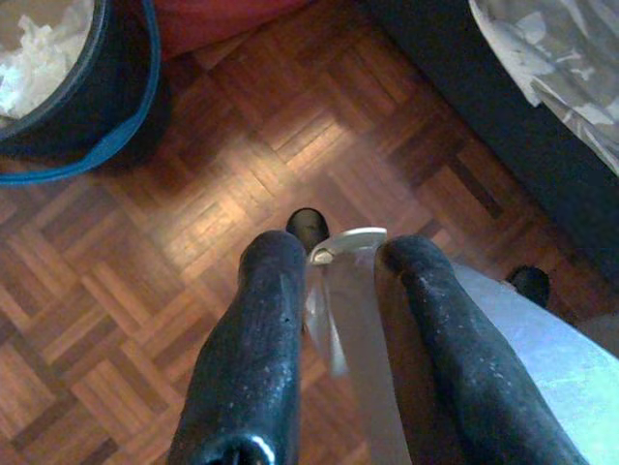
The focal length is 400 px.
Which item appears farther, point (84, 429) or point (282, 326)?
point (84, 429)

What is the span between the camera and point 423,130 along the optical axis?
631mm

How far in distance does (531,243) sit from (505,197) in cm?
8.7

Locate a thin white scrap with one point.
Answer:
(343, 292)

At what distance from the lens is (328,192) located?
24.64 inches

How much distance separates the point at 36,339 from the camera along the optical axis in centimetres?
61.6

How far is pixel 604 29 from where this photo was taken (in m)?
0.337

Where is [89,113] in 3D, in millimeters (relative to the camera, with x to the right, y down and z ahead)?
(-223, -120, 389)

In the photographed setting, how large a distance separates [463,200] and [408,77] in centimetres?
22.1

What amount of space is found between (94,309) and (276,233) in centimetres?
63.6

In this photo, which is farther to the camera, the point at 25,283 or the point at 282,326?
the point at 25,283

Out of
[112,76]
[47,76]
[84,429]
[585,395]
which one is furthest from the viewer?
[84,429]

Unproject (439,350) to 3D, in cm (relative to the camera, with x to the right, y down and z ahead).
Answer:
(2.1, 1.9, 6.2)

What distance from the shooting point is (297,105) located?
62.9cm

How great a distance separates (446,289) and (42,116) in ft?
1.257

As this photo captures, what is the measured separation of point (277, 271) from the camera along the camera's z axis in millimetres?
76

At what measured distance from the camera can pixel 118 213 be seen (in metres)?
0.622

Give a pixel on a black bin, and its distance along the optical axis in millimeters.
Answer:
(97, 107), 391 millimeters

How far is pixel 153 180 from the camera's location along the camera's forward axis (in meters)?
0.624
